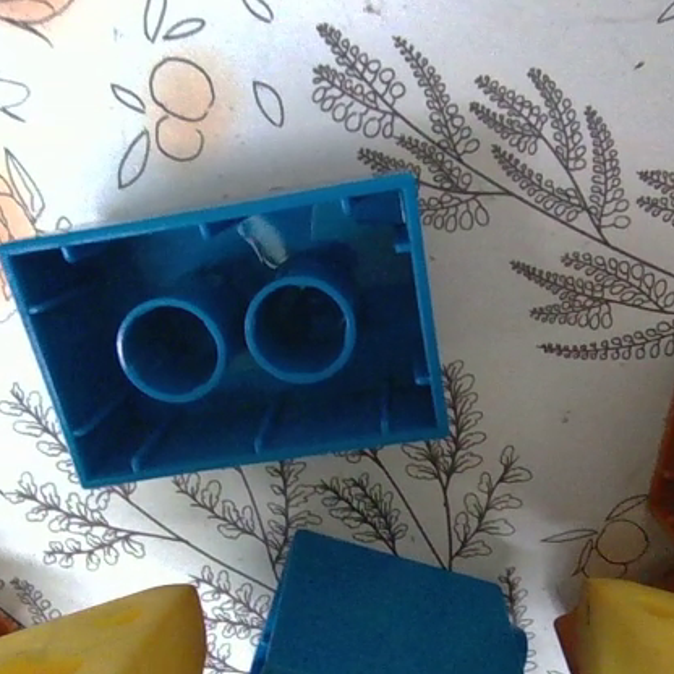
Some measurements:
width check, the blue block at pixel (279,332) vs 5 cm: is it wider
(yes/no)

No

